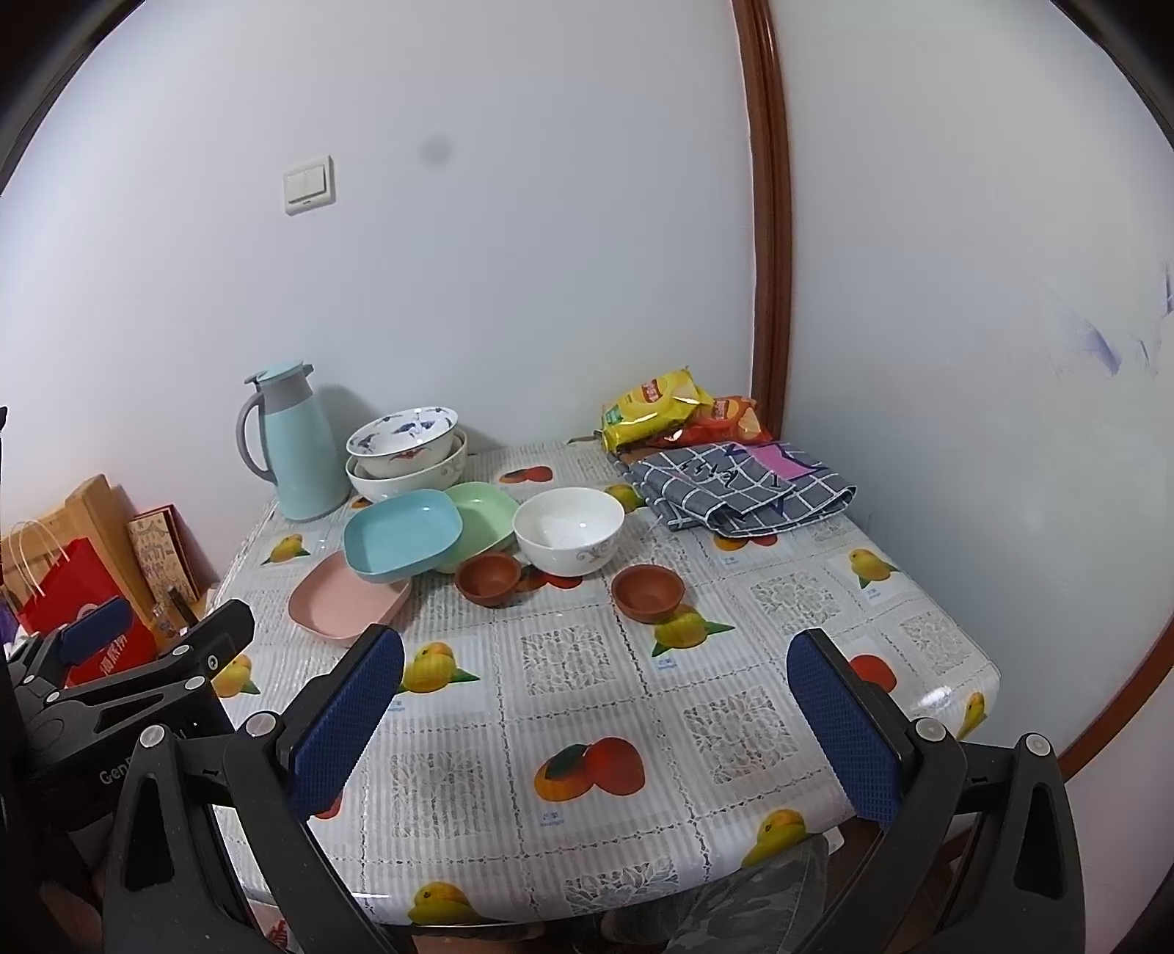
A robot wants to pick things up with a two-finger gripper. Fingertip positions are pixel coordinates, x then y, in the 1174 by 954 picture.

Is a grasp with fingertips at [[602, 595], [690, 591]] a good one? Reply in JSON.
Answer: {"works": true}

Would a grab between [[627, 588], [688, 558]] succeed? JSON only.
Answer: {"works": false, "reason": "finger_hits_object"}

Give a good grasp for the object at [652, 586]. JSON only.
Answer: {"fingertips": [[602, 600], [692, 603]]}

